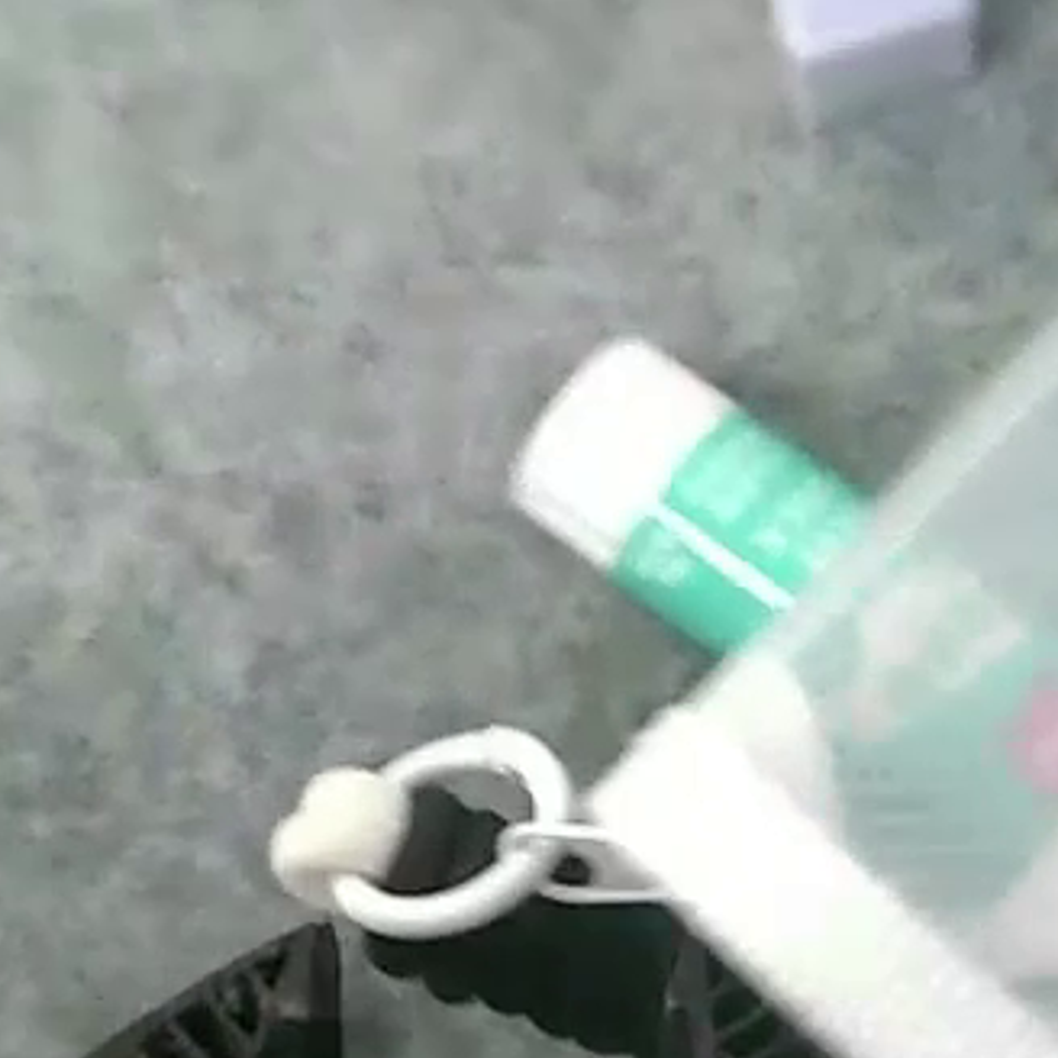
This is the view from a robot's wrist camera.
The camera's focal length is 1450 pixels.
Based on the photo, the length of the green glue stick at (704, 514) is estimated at 3.3 cm.
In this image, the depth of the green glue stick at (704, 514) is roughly 14.5 cm.
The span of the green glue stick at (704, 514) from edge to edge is 2.2 cm.
